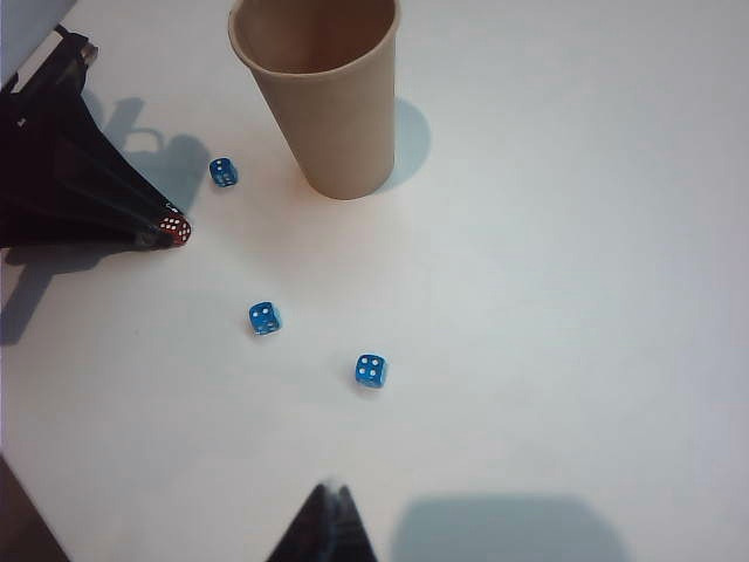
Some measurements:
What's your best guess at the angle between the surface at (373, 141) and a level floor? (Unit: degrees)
82°
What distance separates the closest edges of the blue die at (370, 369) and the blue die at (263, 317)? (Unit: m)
0.045 m
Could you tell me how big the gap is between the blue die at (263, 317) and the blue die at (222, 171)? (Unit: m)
0.088 m
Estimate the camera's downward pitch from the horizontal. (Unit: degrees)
60°
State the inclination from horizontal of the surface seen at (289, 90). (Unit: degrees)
81°
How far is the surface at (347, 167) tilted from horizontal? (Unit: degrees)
83°
